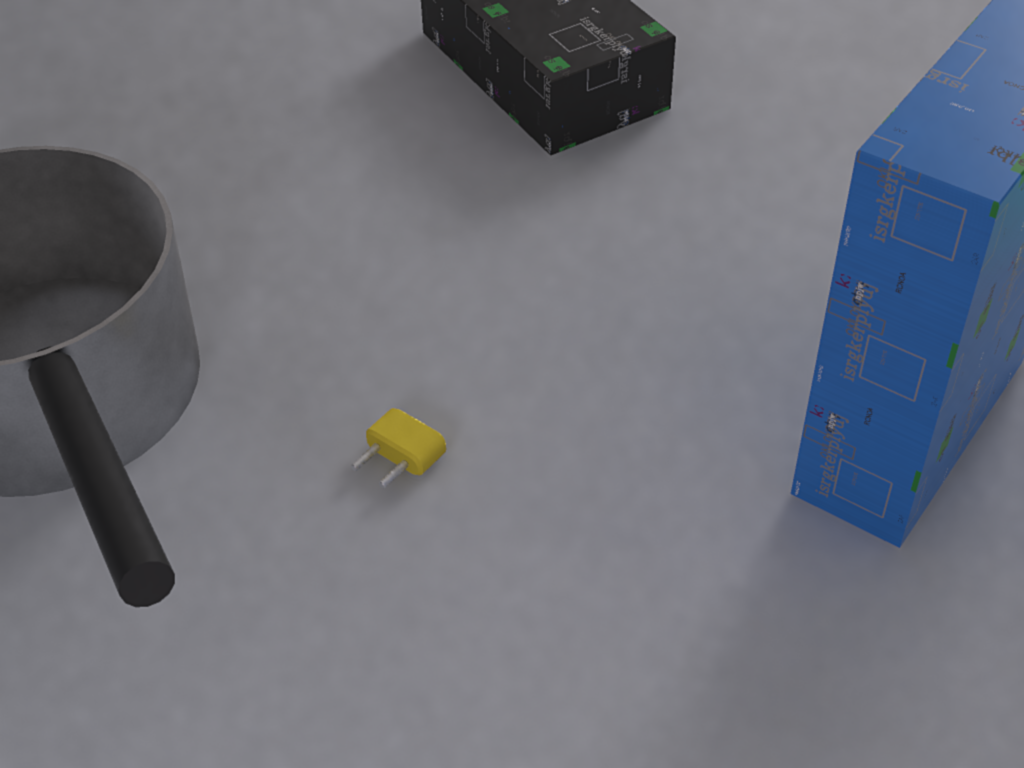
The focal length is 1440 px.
Q1. Where along the depth axis is point [309, 143], counting from the camera?
A1. 933 millimetres

Q2. Is the plug at pixel [402, 444] nearer to the camera than the box at pixel [923, 288], or the other way round?
A2. the box

Q3. How much farther off is point [550, 13] than point [955, 383]?
A3. 300 millimetres

Q4. Can you tell if point [164, 633] is closer to the camera than point [1021, 364]? (Y/N)
A4. Y

